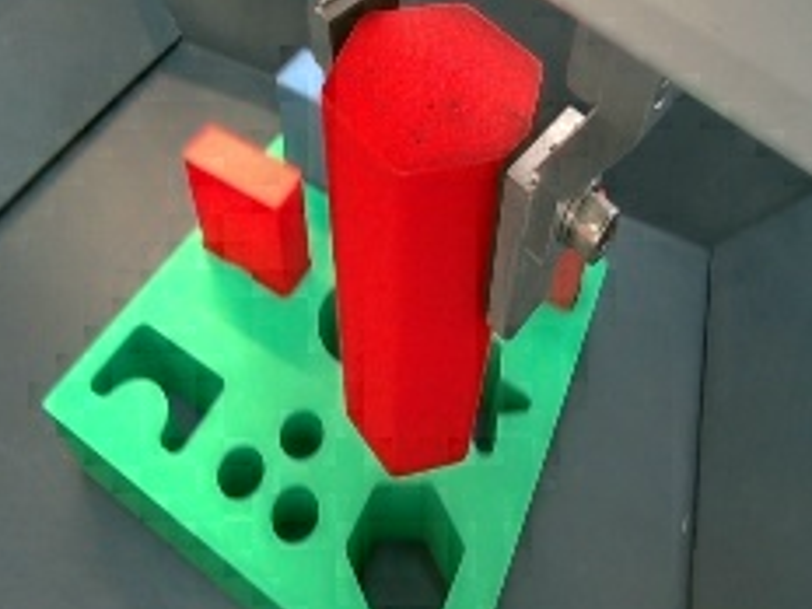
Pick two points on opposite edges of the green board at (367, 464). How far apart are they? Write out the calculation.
True size: about 23.4 cm
Edge pixels: (76, 368), (524, 517)
Size in the image = sqrt((524 - 76)^2 + (517 - 368)^2) = 472 px
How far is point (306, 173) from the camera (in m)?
0.359
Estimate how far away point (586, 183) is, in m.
0.115
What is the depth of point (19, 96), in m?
0.417
